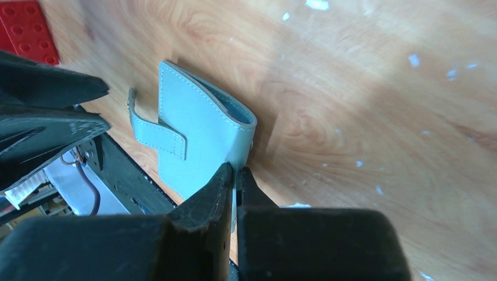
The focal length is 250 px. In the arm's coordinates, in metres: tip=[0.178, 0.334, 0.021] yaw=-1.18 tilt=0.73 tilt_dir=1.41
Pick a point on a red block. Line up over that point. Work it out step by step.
Red block: at (21, 14)
Where the gripper would land: (243, 163)
Offset right in the image ≈ -0.250 m
Offset up in the image ≈ 0.077 m
Image right, in the arm's axes = (cos(yaw), sin(yaw)) = (cos(-1.18), sin(-1.18)) = (0.381, -0.925)
Image up, in the arm's axes = (-sin(yaw), cos(yaw)) = (0.925, 0.381)
Move = offset right * image right + offset up * image up = -0.250 * (0.381, -0.925) + 0.077 * (0.925, 0.381) = (-0.024, 0.261) m
Target = tip + move = (0.178, 0.334) + (-0.024, 0.261) = (0.154, 0.595) m
Length of the move = sqrt((-0.024)^2 + 0.261^2) = 0.262 m
Lined up before the move (within 0.02 m)? 0.262 >= 0.02, so no
